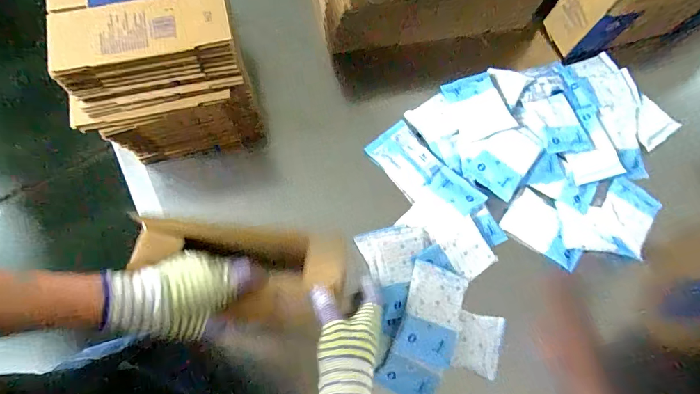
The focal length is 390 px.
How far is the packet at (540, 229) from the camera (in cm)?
63.6
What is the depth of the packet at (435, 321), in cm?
55.3
